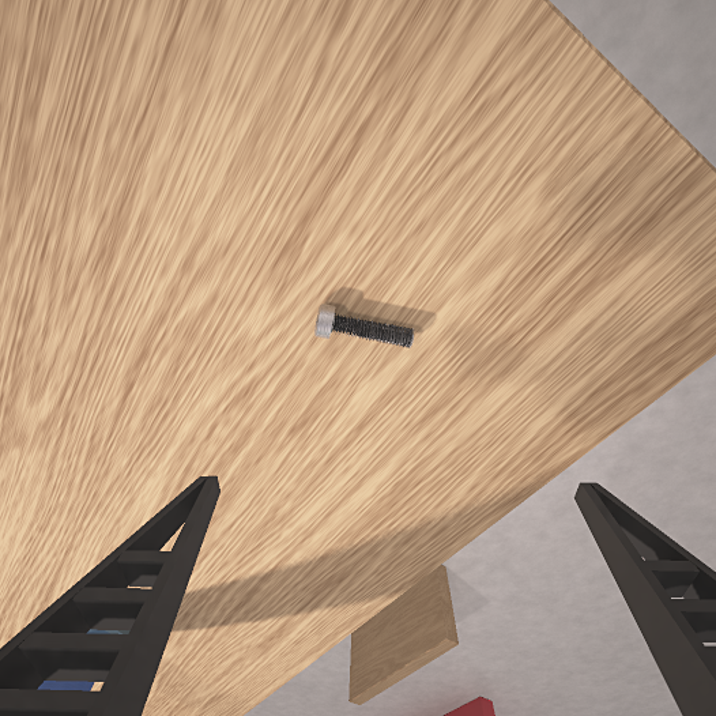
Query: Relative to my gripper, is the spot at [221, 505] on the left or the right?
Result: left
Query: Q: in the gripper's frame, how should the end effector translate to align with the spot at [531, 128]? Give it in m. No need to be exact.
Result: right 0.07 m, then up 0.06 m
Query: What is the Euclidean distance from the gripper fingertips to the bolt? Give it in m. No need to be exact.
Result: approx. 0.14 m
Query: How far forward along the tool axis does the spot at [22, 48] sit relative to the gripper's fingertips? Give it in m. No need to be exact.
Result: approx. 0.15 m
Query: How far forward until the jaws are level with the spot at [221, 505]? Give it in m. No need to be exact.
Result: approx. 0.15 m
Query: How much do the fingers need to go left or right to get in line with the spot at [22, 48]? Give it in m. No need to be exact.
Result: left 0.15 m
